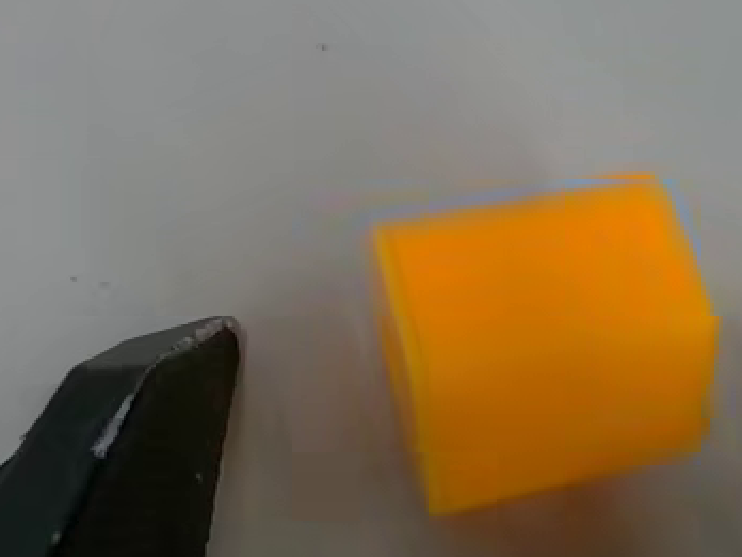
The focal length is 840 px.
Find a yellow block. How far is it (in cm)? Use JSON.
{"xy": [549, 325], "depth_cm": 8.3}
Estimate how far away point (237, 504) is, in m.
0.099
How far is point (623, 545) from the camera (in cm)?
9.8
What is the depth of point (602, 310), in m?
0.083
